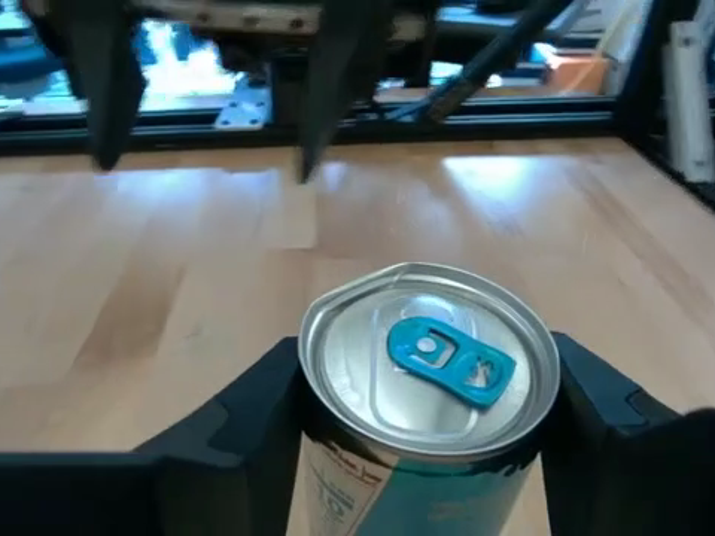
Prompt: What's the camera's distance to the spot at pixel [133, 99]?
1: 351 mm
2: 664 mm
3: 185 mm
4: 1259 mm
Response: 3: 185 mm

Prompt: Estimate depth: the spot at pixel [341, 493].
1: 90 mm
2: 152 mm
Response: 1: 90 mm

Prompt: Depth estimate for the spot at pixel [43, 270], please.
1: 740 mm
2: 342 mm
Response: 2: 342 mm

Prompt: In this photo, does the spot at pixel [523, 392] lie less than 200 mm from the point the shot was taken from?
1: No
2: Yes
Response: 2: Yes

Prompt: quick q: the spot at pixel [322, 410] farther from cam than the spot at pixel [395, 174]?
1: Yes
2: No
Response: 2: No

